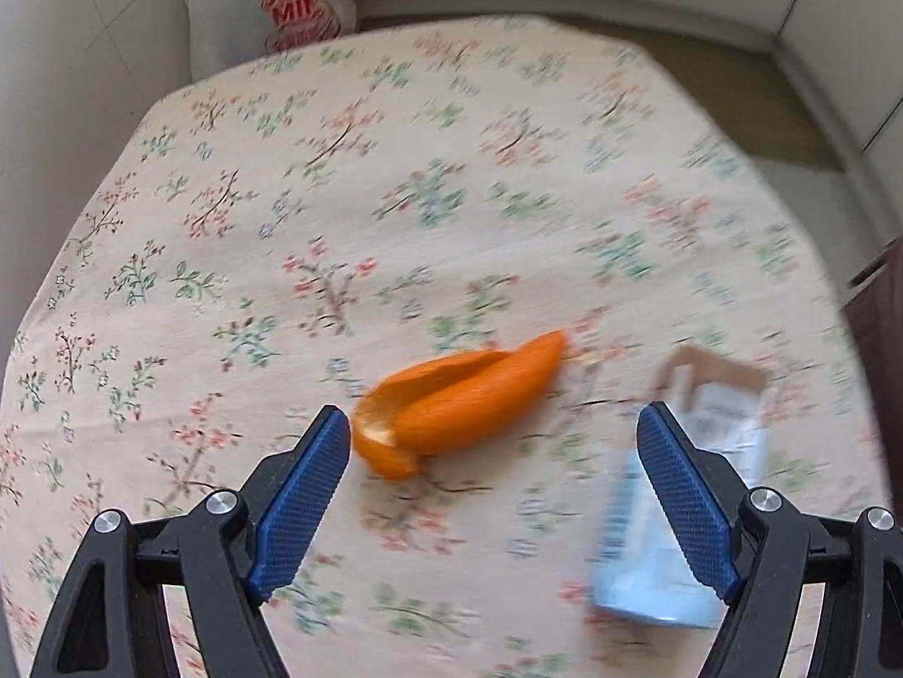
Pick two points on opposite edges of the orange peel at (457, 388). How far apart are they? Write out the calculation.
Physical size ≈ 3.9 cm
Opposite edges: (442, 357), (483, 440)
Apparent size = √((483 - 442)² + (440 - 357)²) = 93 px
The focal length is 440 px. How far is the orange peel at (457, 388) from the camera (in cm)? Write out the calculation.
Distance = focal length × physical size / apparent size = 440 × 3.9 / 93 = 18.5 cm
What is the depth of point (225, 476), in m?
0.17
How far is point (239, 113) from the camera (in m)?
0.28
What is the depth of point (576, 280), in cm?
22.7
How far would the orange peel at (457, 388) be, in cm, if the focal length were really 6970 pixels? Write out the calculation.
Distance = focal length × physical size / apparent size = 6970 × 3.9 / 93 = 292.3 cm
